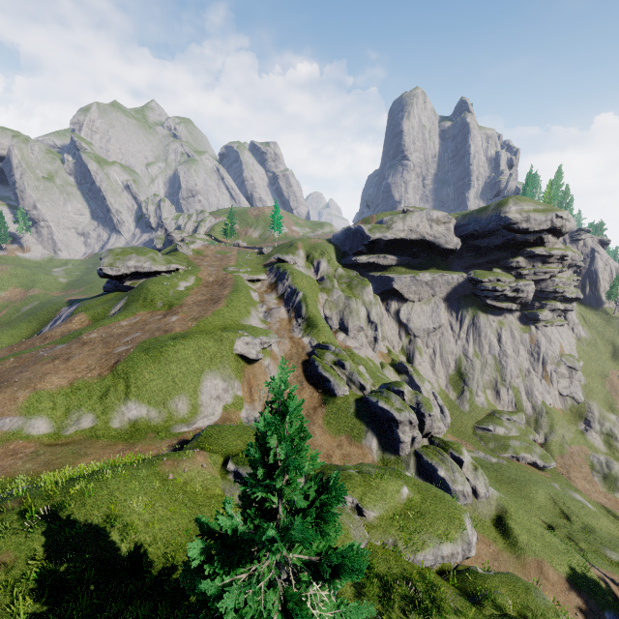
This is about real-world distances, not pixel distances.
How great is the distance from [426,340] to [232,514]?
61.0m

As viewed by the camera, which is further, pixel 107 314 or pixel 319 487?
pixel 107 314

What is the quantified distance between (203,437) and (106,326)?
2323 cm

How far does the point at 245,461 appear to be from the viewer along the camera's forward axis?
2062cm

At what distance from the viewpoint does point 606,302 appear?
7362 cm

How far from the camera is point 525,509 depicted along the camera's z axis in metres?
38.1

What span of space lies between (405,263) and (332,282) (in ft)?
64.3

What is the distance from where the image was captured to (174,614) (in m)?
12.9

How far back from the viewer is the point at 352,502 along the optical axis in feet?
58.9

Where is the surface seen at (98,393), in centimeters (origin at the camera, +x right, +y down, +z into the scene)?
(-1889, 748, 2767)

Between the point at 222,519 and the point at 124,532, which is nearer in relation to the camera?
the point at 222,519

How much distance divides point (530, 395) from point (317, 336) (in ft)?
151

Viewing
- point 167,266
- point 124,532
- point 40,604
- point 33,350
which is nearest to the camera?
point 40,604

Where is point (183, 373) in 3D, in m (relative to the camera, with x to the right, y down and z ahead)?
(-12.46, 6.35, 30.56)

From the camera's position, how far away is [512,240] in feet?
204

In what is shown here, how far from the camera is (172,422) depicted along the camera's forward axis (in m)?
28.2

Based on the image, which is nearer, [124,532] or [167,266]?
[124,532]

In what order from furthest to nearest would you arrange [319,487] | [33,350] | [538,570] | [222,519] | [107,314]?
[107,314]
[33,350]
[538,570]
[319,487]
[222,519]

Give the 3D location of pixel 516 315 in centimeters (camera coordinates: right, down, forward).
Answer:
(4479, 136, 6681)

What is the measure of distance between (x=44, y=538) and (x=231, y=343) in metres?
21.4

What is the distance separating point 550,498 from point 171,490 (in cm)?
4853

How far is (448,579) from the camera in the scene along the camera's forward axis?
660 inches

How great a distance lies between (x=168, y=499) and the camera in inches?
694
